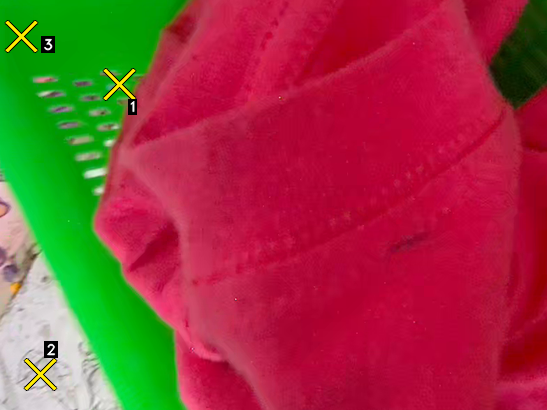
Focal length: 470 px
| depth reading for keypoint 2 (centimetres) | 40 |
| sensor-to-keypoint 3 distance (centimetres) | 21 |
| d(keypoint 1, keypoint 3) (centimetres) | 4 |
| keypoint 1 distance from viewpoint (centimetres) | 22 |
